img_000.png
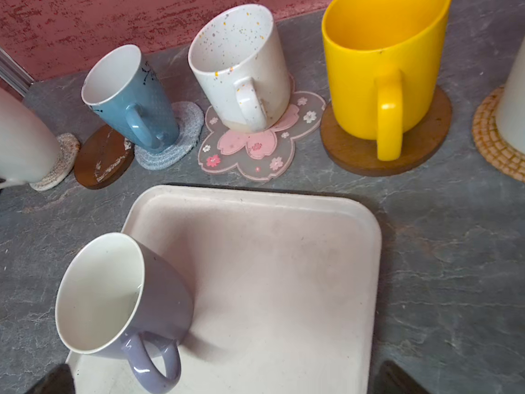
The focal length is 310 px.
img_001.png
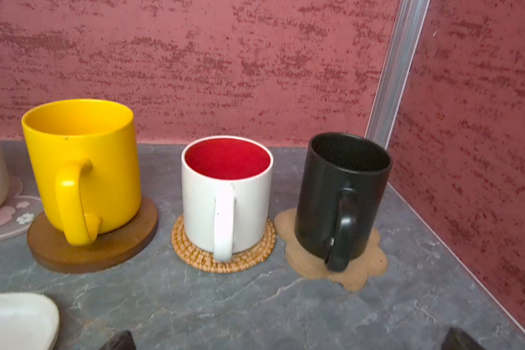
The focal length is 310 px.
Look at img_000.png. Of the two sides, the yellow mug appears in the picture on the right.
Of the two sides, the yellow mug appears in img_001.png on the left.
